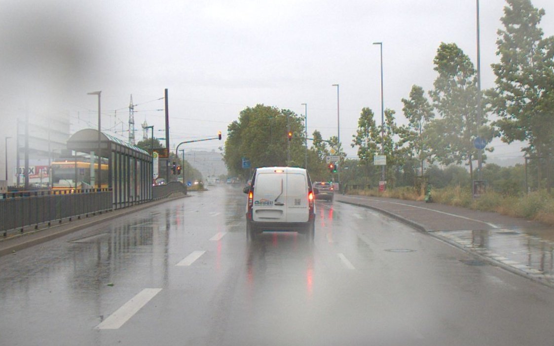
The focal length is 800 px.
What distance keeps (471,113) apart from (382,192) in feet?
75.1

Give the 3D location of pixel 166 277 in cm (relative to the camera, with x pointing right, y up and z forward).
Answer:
(-174, -157, 1256)

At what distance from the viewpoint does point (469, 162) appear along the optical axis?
144 ft

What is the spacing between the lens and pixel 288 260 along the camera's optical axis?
756 inches

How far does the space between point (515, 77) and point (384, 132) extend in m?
40.1

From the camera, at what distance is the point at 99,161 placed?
103 feet

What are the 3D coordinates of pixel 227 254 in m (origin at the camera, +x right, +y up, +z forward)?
(-1.03, -1.62, 16.54)

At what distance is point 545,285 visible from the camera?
11801mm

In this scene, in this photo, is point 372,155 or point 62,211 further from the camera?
point 372,155

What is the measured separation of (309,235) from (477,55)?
2068cm

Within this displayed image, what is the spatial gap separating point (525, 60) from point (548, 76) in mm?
1089

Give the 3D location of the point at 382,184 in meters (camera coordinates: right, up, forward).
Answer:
(8.66, -0.92, 65.48)

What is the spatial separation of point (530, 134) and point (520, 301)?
72.7ft

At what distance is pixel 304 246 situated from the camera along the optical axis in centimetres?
1921

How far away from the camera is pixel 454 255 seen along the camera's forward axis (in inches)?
653

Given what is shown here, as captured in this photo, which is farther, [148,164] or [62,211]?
[148,164]

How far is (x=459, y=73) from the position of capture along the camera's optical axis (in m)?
43.7

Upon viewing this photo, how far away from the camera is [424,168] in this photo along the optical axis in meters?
56.4

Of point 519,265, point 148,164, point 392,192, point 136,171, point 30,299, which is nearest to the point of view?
point 30,299

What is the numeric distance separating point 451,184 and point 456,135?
9312 mm

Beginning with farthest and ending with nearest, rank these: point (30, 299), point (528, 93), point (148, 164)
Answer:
point (148, 164) → point (528, 93) → point (30, 299)

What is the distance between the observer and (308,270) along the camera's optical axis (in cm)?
1926

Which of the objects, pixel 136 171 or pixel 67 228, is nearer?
pixel 67 228
